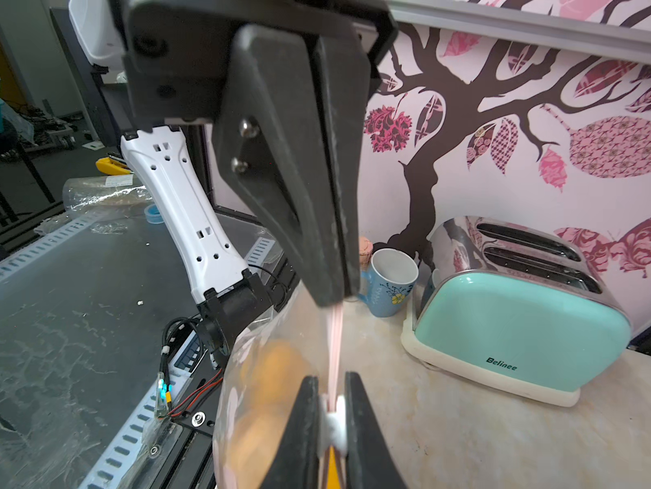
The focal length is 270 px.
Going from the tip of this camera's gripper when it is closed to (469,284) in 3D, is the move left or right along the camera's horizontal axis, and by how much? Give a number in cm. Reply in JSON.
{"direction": "right", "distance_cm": 18.9}

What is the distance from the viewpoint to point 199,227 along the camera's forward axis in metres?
0.33

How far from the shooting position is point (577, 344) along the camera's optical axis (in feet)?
1.18

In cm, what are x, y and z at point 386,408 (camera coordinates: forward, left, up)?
(40.1, -8.9, -22.0)

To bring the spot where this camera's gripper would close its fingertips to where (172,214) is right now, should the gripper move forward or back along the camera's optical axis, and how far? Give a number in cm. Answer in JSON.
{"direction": "forward", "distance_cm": 22.3}

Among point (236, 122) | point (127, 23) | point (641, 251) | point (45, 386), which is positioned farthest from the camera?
point (641, 251)

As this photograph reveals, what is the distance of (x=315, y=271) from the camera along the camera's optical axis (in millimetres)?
93

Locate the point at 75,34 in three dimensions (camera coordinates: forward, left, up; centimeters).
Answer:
(27.0, 24.7, 19.4)

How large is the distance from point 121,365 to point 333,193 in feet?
1.49

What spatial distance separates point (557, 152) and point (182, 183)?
56.7 cm

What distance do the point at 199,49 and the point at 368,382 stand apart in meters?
0.44

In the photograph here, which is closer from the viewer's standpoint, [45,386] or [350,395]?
[350,395]

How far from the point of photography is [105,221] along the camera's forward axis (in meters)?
0.59

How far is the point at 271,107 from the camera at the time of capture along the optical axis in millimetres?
78

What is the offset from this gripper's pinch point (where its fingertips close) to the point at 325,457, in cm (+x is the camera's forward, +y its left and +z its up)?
(-1.8, 0.3, -0.8)

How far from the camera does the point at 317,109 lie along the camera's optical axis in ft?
0.29

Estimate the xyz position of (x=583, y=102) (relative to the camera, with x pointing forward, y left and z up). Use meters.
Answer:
(0.389, -0.384, 0.197)

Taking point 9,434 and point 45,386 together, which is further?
point 45,386

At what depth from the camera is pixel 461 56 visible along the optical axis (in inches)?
15.81

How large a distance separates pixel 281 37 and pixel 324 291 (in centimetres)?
7.3

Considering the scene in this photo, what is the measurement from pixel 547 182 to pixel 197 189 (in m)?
0.56

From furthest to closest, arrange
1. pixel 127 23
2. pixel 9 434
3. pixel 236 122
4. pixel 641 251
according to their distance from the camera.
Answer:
pixel 641 251 > pixel 9 434 > pixel 236 122 > pixel 127 23

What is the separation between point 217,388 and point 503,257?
1.411 ft

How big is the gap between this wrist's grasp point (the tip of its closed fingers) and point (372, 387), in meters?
0.36

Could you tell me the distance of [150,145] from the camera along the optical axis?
12.63 inches

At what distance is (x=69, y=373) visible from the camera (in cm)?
38.2

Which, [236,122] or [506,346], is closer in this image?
[236,122]
